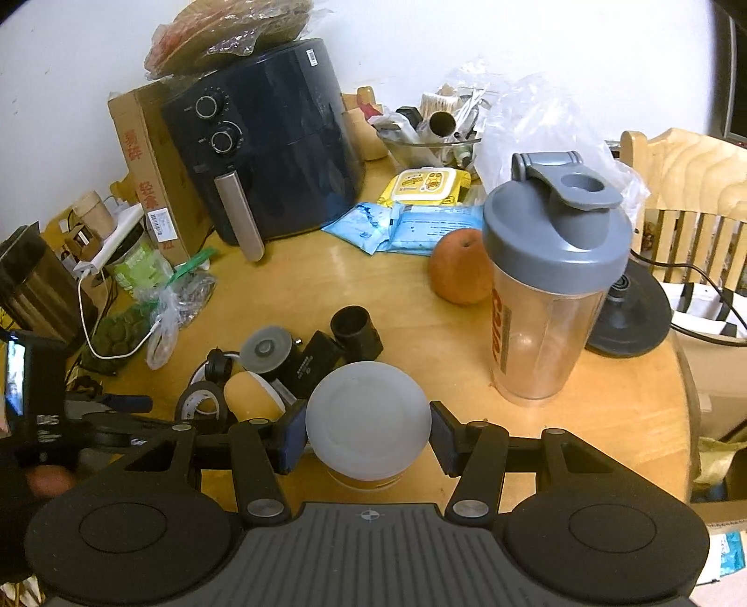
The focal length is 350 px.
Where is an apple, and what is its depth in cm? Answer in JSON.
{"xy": [457, 269], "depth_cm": 32.9}
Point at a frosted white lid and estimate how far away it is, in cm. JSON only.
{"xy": [367, 420], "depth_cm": 12.4}
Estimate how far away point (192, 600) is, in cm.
3.2
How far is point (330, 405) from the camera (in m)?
0.127
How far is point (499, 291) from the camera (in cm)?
20.5
